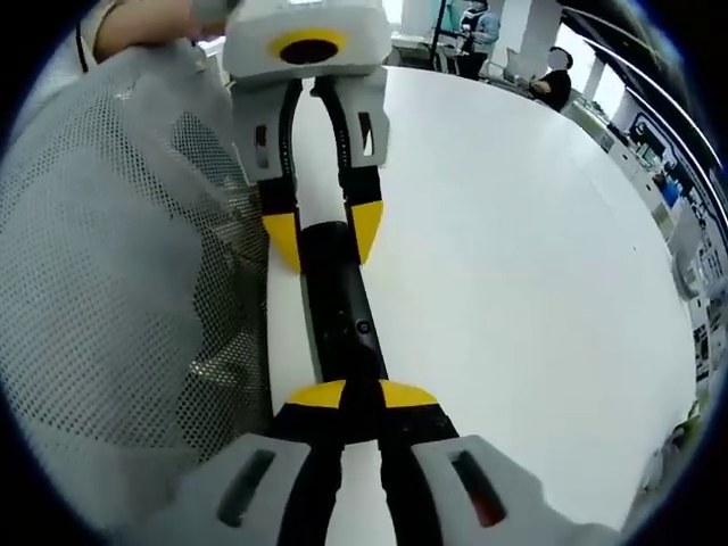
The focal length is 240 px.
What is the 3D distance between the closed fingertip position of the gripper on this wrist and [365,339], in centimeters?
2.1

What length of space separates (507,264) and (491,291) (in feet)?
0.120

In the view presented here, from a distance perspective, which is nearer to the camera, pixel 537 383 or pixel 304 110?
pixel 537 383

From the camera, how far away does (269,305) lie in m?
0.162

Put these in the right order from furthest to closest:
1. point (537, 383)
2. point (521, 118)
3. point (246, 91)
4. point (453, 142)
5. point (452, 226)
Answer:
point (521, 118), point (453, 142), point (452, 226), point (537, 383), point (246, 91)

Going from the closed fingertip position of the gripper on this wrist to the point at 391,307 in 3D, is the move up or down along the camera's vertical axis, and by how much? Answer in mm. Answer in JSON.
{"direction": "up", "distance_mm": 32}

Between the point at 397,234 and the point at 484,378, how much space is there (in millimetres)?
131

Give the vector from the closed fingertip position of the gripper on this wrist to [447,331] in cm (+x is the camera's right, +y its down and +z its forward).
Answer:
(4.9, -1.5, 3.0)

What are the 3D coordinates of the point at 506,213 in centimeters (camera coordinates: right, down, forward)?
(15.5, -6.4, 21.6)

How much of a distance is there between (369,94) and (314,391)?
0.157 metres

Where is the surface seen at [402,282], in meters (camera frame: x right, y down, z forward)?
(0.030, 0.007, 0.174)

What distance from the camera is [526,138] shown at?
0.329 meters

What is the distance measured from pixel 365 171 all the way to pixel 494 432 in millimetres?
194

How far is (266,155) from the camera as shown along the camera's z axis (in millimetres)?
118

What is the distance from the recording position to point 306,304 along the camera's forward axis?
0.537 ft

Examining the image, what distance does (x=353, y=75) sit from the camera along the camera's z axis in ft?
0.338

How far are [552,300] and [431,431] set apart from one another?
188 millimetres

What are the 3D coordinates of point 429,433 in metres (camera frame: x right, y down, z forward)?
(0.022, 0.051, 0.062)

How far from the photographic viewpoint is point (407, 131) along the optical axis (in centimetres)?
28.3

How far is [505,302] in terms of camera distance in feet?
0.553

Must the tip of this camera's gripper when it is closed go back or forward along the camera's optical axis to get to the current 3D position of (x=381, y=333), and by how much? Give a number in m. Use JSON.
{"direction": "forward", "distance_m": 0.028}

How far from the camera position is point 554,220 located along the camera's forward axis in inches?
8.68

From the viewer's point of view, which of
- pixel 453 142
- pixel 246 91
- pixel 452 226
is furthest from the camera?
pixel 453 142

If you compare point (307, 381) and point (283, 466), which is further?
point (307, 381)

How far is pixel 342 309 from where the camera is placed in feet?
0.478

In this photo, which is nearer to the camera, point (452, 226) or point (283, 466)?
point (283, 466)
